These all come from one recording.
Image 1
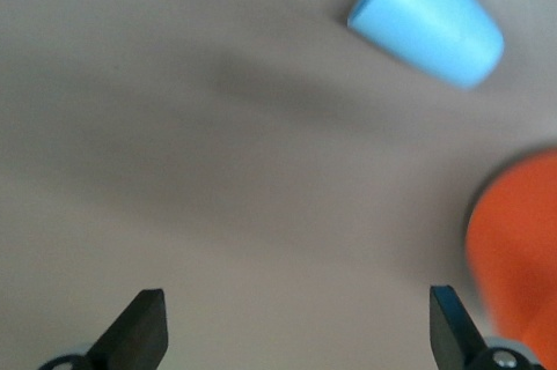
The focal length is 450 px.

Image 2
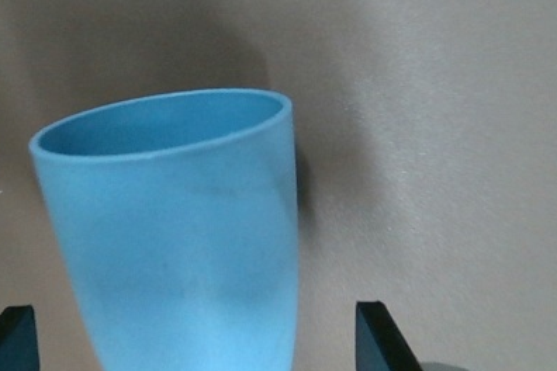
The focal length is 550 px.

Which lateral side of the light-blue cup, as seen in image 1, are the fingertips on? Left.
